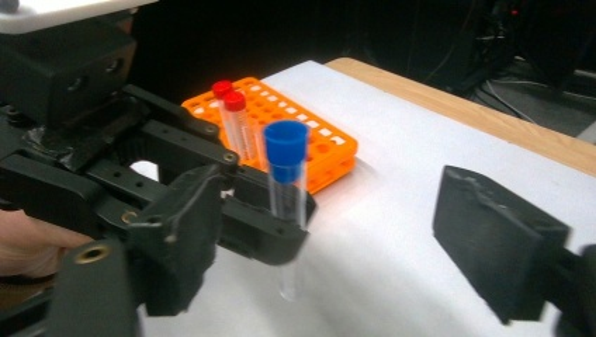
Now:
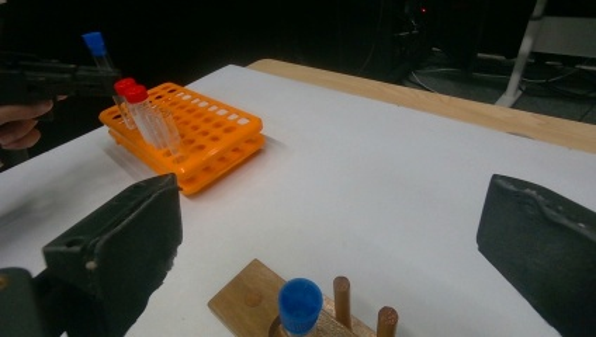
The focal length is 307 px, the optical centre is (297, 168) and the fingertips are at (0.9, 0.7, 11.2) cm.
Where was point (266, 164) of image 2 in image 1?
[353, 192]
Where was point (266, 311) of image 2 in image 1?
out of view
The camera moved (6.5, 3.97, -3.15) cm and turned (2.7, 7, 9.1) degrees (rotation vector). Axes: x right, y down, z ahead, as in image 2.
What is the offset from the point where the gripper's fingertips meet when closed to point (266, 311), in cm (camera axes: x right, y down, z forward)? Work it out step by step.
Same point in image 1: out of view, so can't triangulate
Depth: about 14.9 cm
Right of the camera = (x - centre x) * depth / focal length = (266 - 297) * 14.9 / 307 = -1.5 cm
Down from the camera = (y - centre y) * depth / focal length = (311 - 168) * 14.9 / 307 = 6.9 cm
From the fingertips = (right, down, depth) - fingertips = (-1.5, 6.9, 14.9) - (0.9, 0.7, 11.2) = (-2.4, 6.2, 3.7) cm
Between the fingers? no
